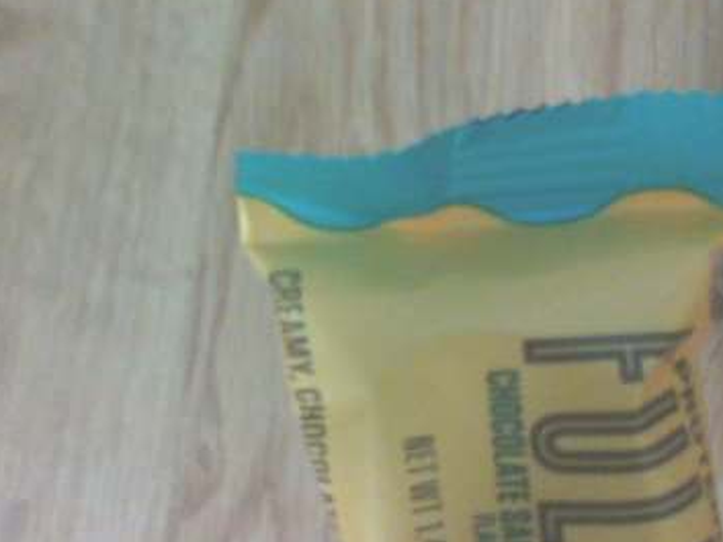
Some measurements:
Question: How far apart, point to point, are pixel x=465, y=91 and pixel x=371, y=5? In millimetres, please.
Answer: Close to 26 mm.

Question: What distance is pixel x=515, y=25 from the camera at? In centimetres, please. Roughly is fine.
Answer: 25 cm or so.

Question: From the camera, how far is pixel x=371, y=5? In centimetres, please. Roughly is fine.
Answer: 25 cm.

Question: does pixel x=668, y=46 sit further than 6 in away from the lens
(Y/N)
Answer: Y

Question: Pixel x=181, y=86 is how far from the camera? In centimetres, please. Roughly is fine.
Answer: Depth: 24 cm.

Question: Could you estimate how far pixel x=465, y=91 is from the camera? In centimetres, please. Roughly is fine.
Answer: The camera is 25 cm from pixel x=465, y=91.

